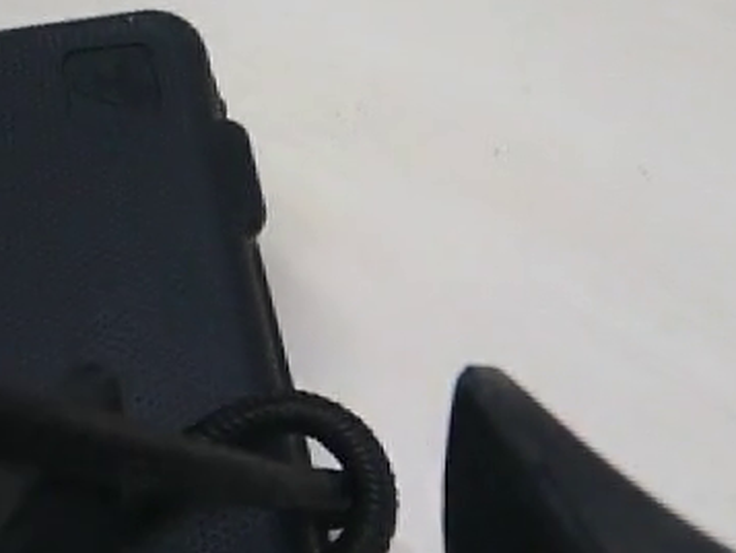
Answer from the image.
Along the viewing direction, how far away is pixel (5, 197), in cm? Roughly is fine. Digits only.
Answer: 20
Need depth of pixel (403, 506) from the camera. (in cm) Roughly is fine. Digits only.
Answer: 25
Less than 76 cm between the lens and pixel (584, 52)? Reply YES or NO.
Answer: YES.
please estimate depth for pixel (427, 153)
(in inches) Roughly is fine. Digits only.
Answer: 12
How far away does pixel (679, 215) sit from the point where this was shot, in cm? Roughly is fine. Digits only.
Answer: 29
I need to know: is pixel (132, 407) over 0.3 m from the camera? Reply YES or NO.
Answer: NO.
